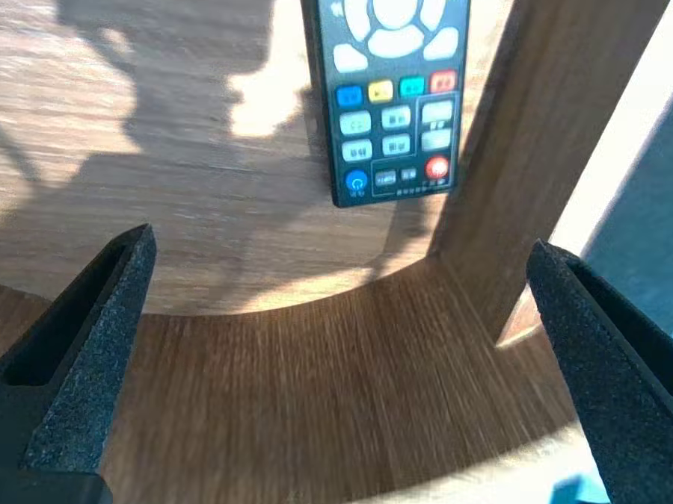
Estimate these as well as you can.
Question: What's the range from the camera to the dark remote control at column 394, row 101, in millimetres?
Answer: Roughly 176 millimetres

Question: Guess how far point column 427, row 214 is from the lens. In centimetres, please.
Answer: Roughly 21.7 centimetres

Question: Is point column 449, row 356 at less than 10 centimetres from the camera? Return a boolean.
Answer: False

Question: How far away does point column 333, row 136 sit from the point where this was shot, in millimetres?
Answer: Roughly 179 millimetres

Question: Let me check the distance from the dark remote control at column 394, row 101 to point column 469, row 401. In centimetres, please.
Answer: Roughly 10.8 centimetres

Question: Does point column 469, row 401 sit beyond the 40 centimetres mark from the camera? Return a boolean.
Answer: False

